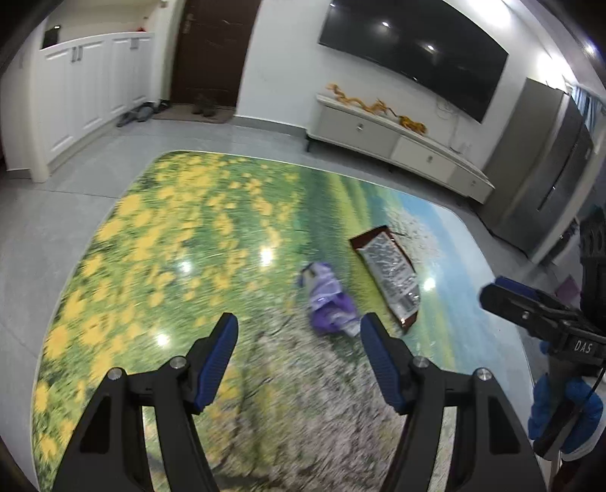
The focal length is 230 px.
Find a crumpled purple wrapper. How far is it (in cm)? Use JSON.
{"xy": [330, 302], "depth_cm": 16.4}
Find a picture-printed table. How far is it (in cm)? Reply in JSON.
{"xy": [170, 235], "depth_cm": 20.4}
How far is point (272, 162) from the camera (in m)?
0.342
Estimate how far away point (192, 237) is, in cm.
21.0
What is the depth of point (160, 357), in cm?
13.1
